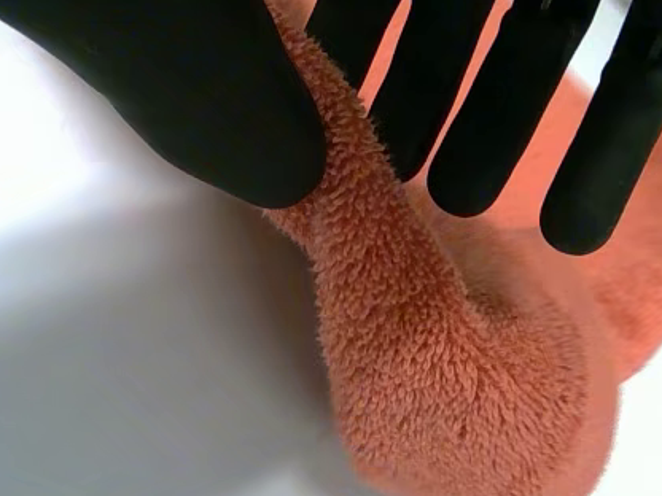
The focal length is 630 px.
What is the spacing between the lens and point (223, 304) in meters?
0.173

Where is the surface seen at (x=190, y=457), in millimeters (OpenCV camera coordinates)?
(-32, 48, 148)

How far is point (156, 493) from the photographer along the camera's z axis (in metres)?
0.140

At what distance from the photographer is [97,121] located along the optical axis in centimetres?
18.4

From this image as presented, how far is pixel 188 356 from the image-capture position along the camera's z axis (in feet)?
0.526

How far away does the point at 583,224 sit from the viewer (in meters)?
0.122

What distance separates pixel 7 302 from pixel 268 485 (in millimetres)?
73

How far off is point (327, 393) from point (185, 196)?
0.228 feet

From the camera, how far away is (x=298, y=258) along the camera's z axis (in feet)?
0.634

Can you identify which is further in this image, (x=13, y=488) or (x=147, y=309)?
(x=147, y=309)

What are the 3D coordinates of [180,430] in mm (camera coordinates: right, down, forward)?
(-35, 42, 150)

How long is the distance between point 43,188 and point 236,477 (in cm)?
8.7

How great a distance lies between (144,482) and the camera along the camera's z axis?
140mm

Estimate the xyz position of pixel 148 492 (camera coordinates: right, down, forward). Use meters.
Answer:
(-0.039, 0.053, 0.139)

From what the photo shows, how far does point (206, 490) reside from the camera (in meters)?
0.146

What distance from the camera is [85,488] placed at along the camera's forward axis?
0.134 metres

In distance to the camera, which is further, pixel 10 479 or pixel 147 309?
pixel 147 309

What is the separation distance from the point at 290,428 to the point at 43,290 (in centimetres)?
6.8
